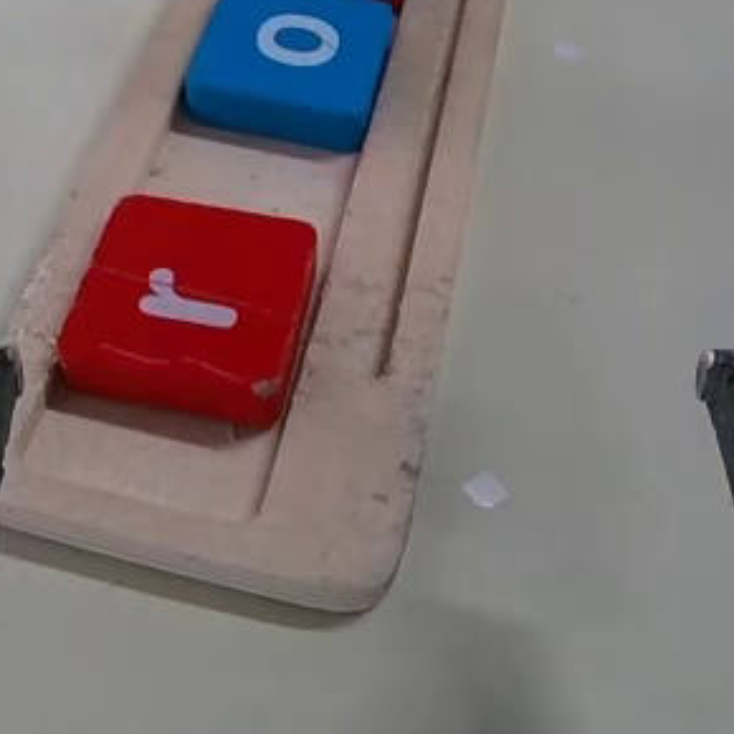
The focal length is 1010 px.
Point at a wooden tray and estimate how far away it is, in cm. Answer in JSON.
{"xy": [289, 512], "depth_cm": 13.0}
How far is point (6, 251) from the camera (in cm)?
16.0
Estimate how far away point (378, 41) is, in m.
0.181
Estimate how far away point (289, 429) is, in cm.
13.8
